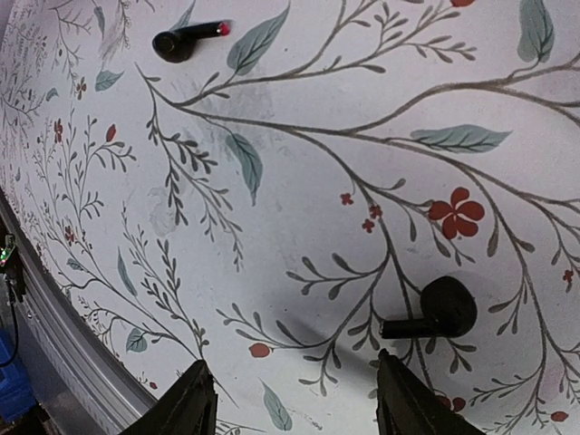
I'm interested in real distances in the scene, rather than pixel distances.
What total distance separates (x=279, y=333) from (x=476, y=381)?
0.247 ft

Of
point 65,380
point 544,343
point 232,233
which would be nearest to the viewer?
point 544,343

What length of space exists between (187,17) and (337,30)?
7.1 centimetres

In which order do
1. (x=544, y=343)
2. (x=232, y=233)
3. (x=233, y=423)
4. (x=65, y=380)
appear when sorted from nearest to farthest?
(x=544, y=343)
(x=232, y=233)
(x=233, y=423)
(x=65, y=380)

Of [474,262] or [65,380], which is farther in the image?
[65,380]

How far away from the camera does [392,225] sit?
89 millimetres

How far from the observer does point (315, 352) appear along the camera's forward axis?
0.354 ft

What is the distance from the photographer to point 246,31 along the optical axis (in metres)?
0.100

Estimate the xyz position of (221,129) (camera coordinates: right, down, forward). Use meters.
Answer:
(-0.026, -0.032, 0.111)

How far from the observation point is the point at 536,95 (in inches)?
2.51

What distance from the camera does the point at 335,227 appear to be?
0.319ft

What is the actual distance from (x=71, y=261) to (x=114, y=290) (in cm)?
6.4

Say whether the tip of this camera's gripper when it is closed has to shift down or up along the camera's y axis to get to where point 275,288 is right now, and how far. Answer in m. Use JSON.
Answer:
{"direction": "up", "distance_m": 0.026}

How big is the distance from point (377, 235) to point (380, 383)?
0.167 feet

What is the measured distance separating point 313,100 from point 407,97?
3.0cm

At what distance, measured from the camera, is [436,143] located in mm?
80

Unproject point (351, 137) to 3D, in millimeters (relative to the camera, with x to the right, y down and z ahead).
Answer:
(18, -24, 91)

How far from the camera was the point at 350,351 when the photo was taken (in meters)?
0.101

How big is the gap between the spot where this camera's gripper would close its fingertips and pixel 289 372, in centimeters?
2.4

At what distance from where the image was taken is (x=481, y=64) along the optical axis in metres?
0.069

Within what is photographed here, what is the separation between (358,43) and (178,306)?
133 mm

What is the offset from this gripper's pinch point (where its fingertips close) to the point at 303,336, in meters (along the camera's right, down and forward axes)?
(0.003, -0.007, 0.016)

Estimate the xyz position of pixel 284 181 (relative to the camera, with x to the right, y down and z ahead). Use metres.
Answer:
(-0.002, -0.011, 0.103)

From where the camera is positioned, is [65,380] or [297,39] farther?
[65,380]

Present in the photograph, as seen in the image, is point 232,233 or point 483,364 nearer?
point 483,364

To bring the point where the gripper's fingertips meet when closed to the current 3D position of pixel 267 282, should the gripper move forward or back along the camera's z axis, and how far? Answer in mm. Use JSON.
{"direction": "forward", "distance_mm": 19}

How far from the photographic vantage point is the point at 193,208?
0.122 metres
